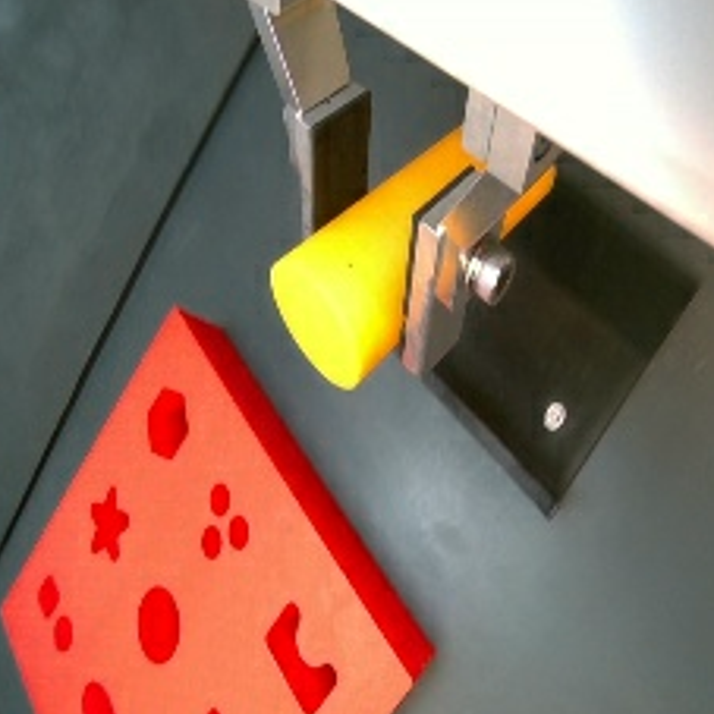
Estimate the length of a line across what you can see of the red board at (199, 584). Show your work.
Real size ≈ 24.7 cm
Edges: (30, 697), (332, 497)
Size in the image = sqrt((332 - 30)^2 + (697 - 497)^2) = 362 px
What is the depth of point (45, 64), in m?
0.347
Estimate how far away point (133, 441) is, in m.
0.331
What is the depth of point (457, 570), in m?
0.288
